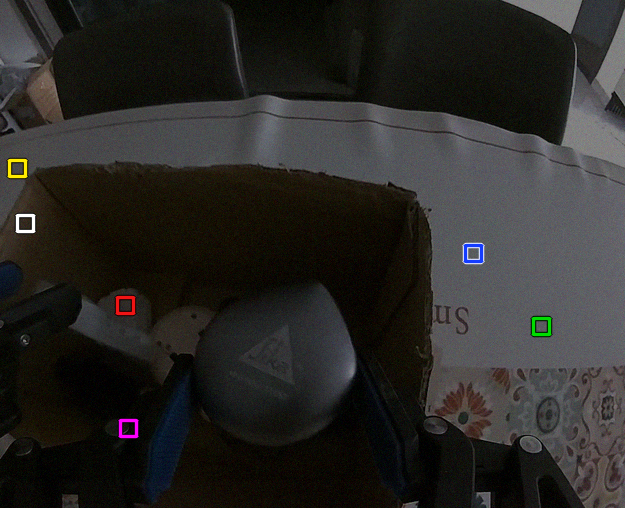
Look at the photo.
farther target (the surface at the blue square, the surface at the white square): The surface at the blue square.
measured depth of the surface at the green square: 263 millimeters.
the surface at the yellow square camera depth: 388 millimeters.
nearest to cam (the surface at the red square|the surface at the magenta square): The surface at the magenta square.
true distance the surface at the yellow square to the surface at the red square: 407 millimeters.
